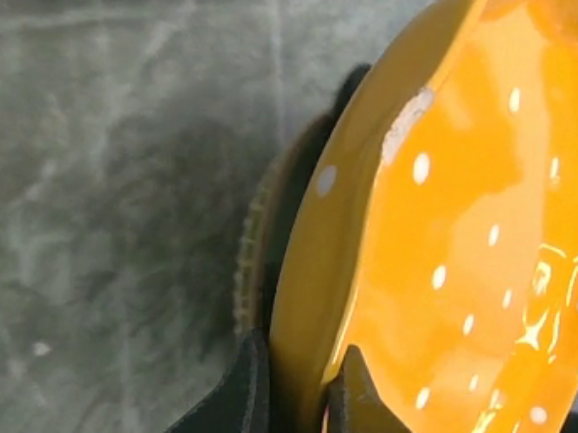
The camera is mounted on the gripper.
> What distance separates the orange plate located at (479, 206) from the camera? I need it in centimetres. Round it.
19 centimetres.
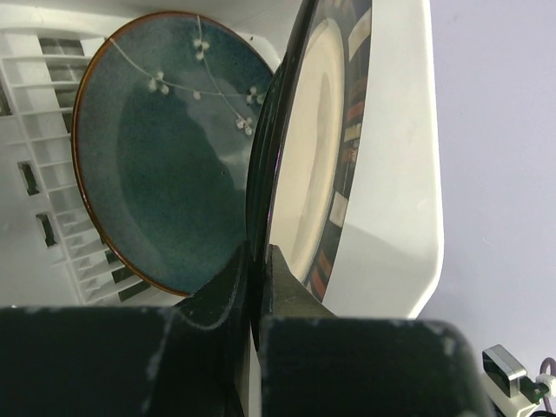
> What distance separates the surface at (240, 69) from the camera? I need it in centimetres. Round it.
29 centimetres.
